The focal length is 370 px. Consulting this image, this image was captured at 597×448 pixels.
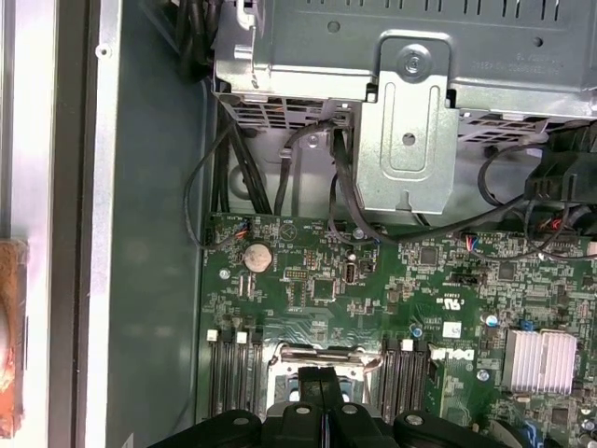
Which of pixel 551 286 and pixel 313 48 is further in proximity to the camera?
pixel 551 286

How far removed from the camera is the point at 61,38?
11.2 centimetres

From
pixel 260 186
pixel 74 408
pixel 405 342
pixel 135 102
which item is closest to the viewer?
pixel 74 408

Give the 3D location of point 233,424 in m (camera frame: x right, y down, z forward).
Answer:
(-0.016, 0.051, 0.095)

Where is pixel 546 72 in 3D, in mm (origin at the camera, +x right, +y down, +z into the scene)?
(122, -76, 179)

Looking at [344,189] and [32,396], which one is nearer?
[344,189]

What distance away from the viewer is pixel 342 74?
180mm

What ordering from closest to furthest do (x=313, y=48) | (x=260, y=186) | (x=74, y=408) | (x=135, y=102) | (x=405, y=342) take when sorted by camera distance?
(x=74, y=408) < (x=135, y=102) < (x=313, y=48) < (x=405, y=342) < (x=260, y=186)

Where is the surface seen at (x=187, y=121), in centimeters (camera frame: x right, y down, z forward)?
(-6.4, -6.3, 21.9)

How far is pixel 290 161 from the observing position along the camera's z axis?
0.28 meters

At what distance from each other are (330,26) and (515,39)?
90 mm

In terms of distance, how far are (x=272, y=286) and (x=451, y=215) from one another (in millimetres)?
143

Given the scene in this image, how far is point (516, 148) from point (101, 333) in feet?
0.91

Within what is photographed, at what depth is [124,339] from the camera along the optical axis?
0.15 meters

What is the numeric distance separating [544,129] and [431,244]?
0.10 metres

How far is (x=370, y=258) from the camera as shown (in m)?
0.27

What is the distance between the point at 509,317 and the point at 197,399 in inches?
9.38

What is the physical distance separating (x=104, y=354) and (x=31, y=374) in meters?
0.24

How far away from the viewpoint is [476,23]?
6.97 inches

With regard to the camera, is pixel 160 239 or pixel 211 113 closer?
pixel 160 239

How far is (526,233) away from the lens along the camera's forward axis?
0.851ft

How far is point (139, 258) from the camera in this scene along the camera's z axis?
16.2cm

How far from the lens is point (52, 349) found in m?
0.12
